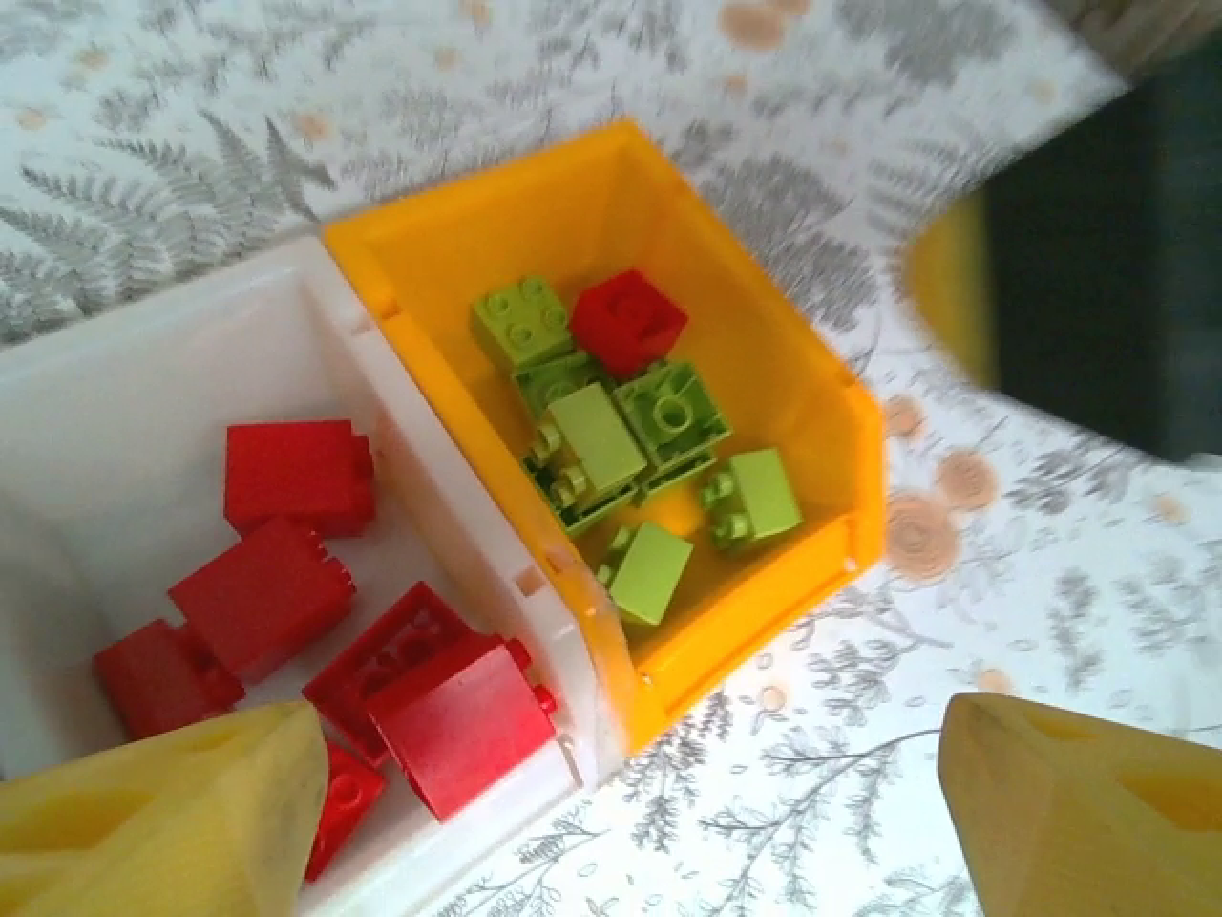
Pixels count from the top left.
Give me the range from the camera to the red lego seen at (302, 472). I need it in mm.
236 mm
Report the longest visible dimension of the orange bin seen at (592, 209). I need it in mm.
180 mm
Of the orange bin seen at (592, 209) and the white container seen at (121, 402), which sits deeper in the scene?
the orange bin
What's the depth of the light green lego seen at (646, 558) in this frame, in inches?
9.7 in
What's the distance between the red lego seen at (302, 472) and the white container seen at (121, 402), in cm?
5.3 cm
